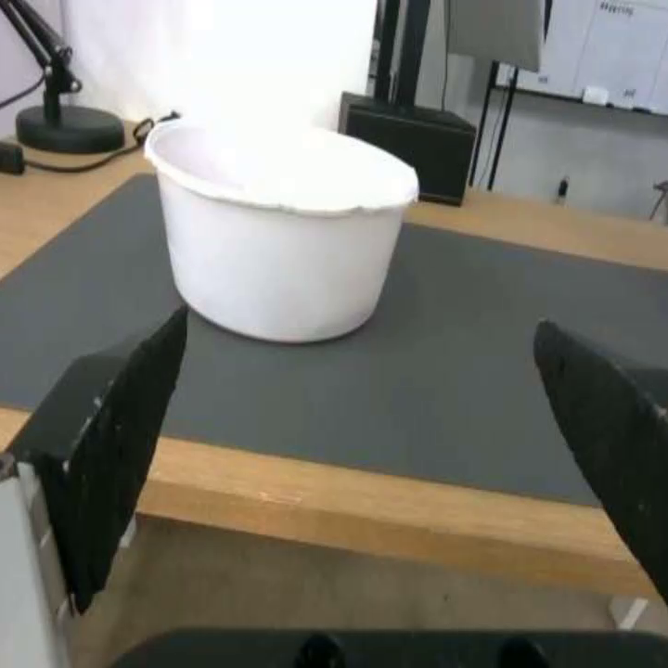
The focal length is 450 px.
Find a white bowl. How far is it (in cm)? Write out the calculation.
Pixel: (285, 242)
Edges: (158, 185), (387, 269)
Span in the image = sqrt((387 - 158)^2 + (269 - 185)^2) = 244 px
True span: about 18.8 cm
Depth = focal length * true span / span in the image = 450 * 18.8 / 244 = 34.7 cm
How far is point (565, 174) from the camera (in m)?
3.027
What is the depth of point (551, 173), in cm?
302.4
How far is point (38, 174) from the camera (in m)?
0.561
